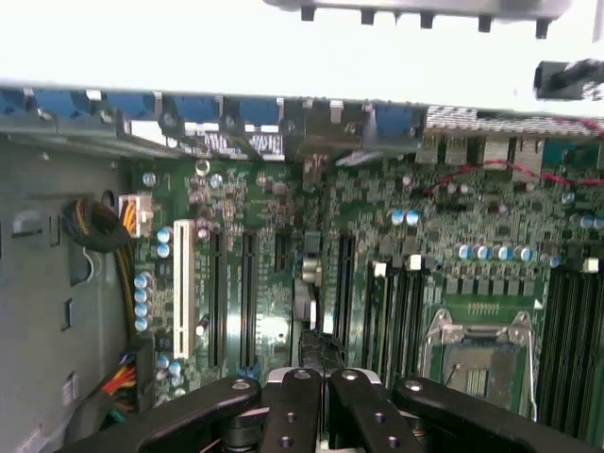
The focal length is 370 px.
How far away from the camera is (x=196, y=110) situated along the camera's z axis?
0.113 m

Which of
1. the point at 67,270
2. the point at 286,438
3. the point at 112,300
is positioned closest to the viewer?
the point at 286,438

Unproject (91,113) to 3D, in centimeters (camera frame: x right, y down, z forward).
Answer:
(-6.9, -3.8, 12.0)

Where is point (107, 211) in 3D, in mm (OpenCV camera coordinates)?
(-105, -10, 200)

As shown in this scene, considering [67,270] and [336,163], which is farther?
[336,163]

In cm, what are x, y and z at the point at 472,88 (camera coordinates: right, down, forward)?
(3.9, -3.3, 8.5)

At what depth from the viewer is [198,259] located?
9.36 inches

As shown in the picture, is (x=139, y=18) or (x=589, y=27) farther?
(x=589, y=27)

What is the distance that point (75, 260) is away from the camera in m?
0.186

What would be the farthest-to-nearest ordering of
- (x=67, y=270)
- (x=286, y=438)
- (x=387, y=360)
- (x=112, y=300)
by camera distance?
(x=387, y=360), (x=112, y=300), (x=67, y=270), (x=286, y=438)

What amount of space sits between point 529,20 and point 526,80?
8.65 inches

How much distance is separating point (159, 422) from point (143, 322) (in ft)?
0.546

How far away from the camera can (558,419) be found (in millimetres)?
257

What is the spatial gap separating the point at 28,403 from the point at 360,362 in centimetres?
18.0

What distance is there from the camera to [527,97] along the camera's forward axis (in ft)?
0.282

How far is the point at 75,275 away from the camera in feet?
0.613

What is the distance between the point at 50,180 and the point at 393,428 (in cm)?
16.9

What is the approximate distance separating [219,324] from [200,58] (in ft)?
0.626

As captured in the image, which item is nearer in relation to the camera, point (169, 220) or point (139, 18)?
point (139, 18)

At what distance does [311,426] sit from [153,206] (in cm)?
18.9

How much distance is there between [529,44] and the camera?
0.085 meters

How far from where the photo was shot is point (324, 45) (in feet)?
0.269

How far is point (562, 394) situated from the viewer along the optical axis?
0.838 ft
